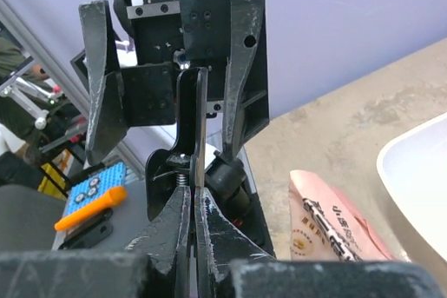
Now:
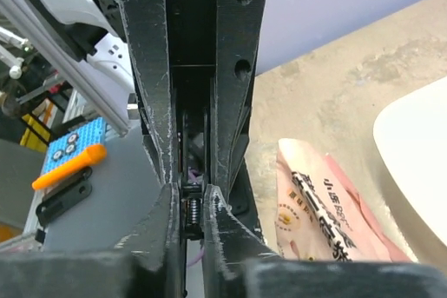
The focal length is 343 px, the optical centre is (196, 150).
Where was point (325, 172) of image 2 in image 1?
[333, 200]
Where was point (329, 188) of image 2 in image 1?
[338, 213]
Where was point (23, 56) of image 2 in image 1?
[49, 108]
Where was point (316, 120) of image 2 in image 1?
[324, 159]
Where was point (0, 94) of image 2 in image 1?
[21, 145]
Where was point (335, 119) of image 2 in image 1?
[342, 158]
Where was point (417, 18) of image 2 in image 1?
[411, 68]
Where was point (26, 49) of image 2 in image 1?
[51, 102]
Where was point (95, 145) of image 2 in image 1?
[116, 187]
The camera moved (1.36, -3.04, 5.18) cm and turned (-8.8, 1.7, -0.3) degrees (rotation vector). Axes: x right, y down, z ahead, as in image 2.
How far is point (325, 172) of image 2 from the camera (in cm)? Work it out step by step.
Match in image 1: (333, 200)
Lens distortion: small
With the camera's turn undone = (333, 200) rotated by (8.8, -1.7, 0.3) degrees = (320, 147)
Parallax in y = 147 - 172 = -25 px
Pixels from centre = 147 - 150 = -3 px
Depth = (focal length × move down - pixels from centre × move ahead) / parallax = (343 × (-3.04) - (-3) × 5.18) / (-25) = (-1042.72 - (-15.54)) / (-25) = -1027.18 / (-25) = 41.1 cm
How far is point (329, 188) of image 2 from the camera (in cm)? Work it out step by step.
Match in image 1: (338, 213)
Lens distortion: small
With the camera's turn undone = (338, 213) rotated by (8.8, -1.7, 0.3) degrees = (324, 160)
Parallax in y = 160 - 188 = -28 px
Pixels from centre = 160 - 150 = 10 px
Depth = (focal length × move down - pixels from centre × move ahead) / parallax = (343 × (-3.04) - 10 × 5.18) / (-28) = (-1042.72 - 51.8) / (-28) = -1094.52 / (-28) = 39.1 cm
